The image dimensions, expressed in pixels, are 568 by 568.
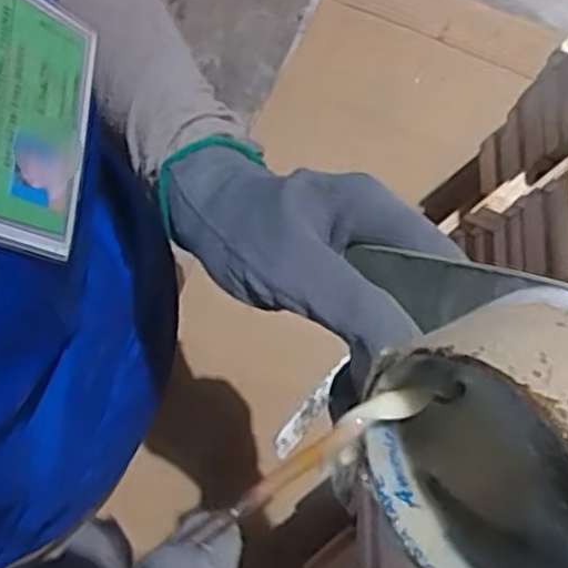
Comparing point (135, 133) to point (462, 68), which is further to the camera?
point (462, 68)

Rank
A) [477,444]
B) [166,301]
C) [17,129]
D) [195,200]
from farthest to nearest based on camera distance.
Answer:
[166,301] > [195,200] > [17,129] > [477,444]

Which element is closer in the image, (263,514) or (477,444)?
(477,444)

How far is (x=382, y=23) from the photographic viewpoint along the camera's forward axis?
0.71 m

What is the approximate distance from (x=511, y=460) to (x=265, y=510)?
1.413 ft

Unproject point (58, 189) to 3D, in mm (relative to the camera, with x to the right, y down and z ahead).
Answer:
(-88, -37, 298)

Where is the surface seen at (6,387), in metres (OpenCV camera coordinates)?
(-0.114, 0.043, 0.316)

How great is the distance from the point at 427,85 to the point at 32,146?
1.604 ft

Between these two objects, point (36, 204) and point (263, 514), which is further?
point (263, 514)

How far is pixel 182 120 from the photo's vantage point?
1.097 ft

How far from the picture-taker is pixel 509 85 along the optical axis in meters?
0.70

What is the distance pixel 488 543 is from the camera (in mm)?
235

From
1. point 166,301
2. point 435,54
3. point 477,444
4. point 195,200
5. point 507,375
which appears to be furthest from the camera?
point 435,54

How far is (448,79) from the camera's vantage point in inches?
27.58

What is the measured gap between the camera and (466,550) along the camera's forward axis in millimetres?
233

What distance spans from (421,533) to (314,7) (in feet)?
1.92

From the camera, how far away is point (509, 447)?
0.24 metres

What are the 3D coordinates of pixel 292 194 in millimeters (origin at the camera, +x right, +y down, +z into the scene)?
(3, -33, 285)

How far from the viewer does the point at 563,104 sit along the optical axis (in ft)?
1.52

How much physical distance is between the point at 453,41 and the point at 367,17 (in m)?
0.08

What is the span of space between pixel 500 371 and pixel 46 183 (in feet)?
0.62

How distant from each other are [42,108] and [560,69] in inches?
12.53

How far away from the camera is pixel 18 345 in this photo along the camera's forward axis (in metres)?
0.31
